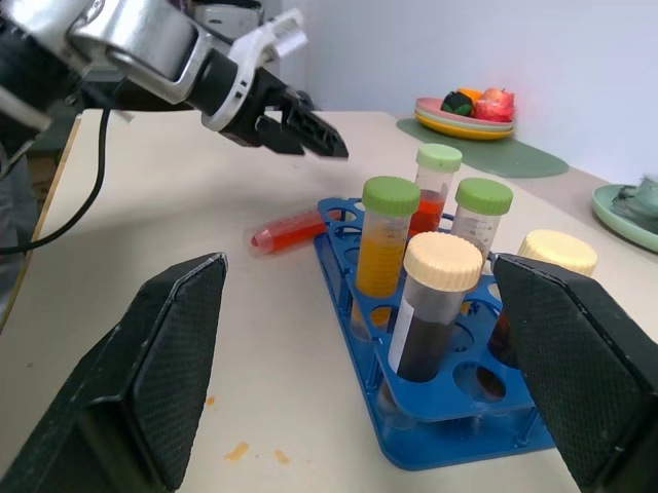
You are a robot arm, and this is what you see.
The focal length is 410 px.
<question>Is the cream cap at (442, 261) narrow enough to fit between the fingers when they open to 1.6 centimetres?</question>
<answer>no</answer>
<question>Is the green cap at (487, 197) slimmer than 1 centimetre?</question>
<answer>no</answer>
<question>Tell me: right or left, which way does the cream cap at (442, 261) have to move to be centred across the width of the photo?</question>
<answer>left</answer>
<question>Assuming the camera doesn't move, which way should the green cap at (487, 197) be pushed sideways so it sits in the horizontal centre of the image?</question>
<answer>left</answer>
